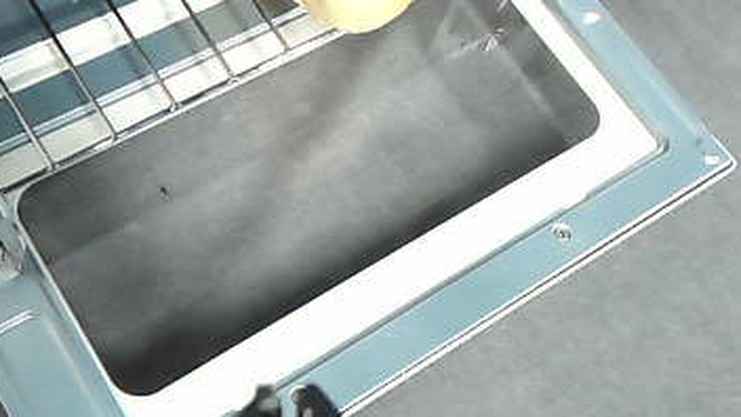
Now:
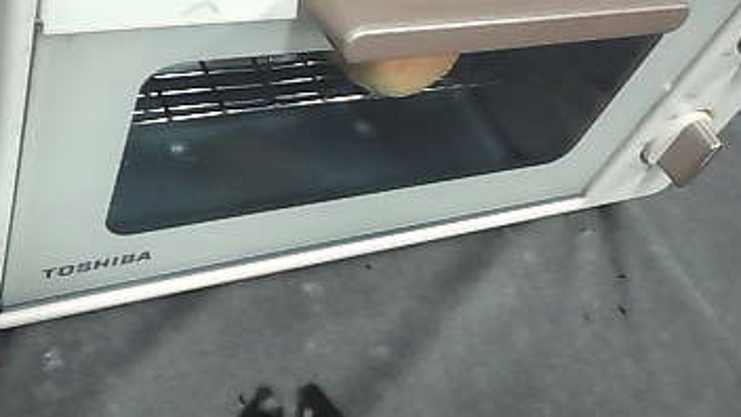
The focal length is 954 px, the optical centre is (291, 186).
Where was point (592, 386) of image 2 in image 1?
[528, 95]
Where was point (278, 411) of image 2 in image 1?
on the gripper
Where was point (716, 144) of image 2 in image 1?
out of view
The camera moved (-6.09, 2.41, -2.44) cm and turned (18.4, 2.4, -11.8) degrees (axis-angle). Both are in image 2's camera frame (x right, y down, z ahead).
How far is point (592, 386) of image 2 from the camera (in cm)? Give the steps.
In image 1: (528, 95)
Lens distortion: small
With the camera's turn undone = (528, 95) rotated by (-18.4, -2.4, 11.8) degrees = (474, 451)
Parallax in x = 474 − 592 = -118 px
Pixels from centre = 474 − 291 = 183 px
Depth = (focal length × move right − pixels from centre × move ahead) / parallax = (954 × (-6.09) − 183 × (-2.44)) / (-118) = (-5809.86 − (-446.52)) / (-118) = -5363.34 / (-118) = 45.5 cm
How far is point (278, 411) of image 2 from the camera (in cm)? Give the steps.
In image 1: it moves with the camera, so can't triangulate
Depth by eye ≈ 10.8 cm
